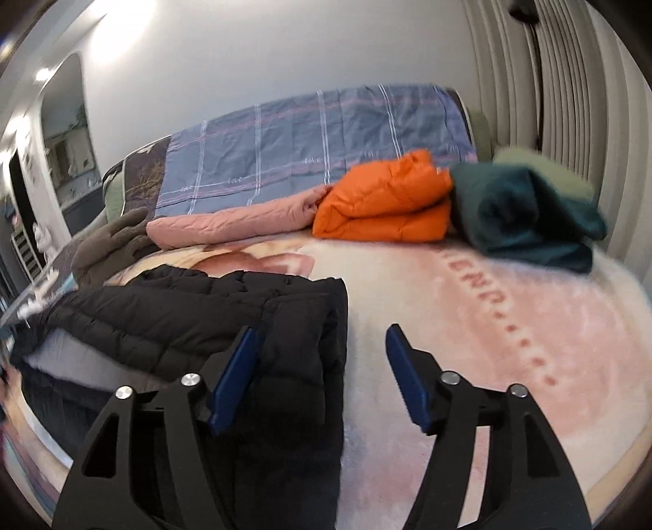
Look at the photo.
Operator: Estimate the distance between the camera and pixel (493, 107). [cm] Roughly is fine.
Robot: 97
Operator: Pixel (368, 207) and pixel (391, 432): distance (cm)? Roughly is fine.
Robot: 30
Operator: If you measured straight from pixel (160, 338) to the black quilted puffer jacket located at (203, 326) with a ruler, what would you get (cm)? Roughly is fine.
Robot: 4
